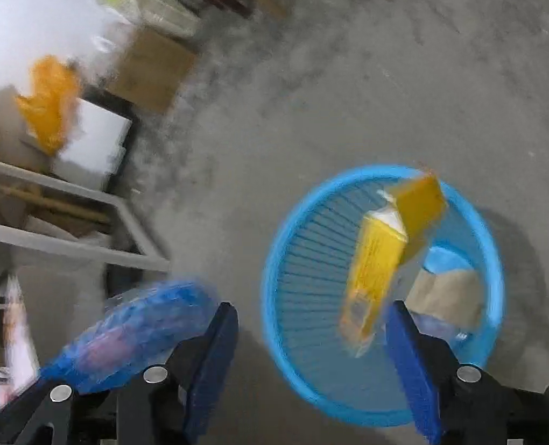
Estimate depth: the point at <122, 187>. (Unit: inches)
~54.0 inches
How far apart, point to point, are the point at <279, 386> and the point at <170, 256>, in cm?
~52.6 centimeters
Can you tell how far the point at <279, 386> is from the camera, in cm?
~60.3 centimeters
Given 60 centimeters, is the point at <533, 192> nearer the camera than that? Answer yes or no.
Yes
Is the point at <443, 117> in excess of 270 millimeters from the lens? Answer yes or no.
Yes
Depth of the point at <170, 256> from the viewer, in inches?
~37.8 inches
